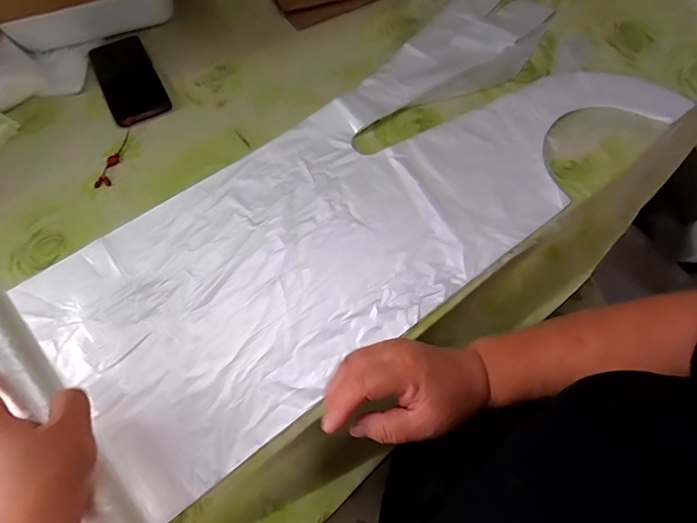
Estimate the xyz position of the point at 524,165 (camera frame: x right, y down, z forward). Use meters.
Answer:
(0.224, -0.122, 0.514)

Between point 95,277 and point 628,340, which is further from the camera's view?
point 95,277

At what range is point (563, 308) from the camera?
0.563m

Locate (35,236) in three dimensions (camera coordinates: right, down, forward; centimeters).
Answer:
(-37.3, -2.9, 50.4)

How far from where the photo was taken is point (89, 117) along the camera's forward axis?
0.573 metres

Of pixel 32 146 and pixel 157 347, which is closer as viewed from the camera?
pixel 157 347

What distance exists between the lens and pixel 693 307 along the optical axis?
0.318 meters

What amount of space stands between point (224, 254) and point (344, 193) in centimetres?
16.2

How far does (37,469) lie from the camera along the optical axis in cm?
29.1

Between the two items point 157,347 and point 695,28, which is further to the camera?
point 695,28

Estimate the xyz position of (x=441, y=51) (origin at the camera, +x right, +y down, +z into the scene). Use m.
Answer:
(0.140, -0.312, 0.606)

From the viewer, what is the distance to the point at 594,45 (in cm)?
61.9

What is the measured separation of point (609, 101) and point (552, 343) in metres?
0.445

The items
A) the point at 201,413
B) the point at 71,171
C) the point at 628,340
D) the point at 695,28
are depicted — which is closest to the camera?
the point at 628,340

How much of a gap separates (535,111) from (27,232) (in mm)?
659

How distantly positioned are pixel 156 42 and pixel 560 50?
1.961 ft

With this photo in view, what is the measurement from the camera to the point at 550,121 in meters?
0.546

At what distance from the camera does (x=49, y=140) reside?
1.840 ft

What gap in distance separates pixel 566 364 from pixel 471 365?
0.244ft

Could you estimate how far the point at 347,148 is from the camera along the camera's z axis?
1.767 feet

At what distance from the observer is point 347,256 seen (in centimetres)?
47.8

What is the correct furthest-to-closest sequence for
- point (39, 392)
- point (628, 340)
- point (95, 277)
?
point (95, 277), point (39, 392), point (628, 340)

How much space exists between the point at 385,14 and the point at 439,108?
19.5 centimetres
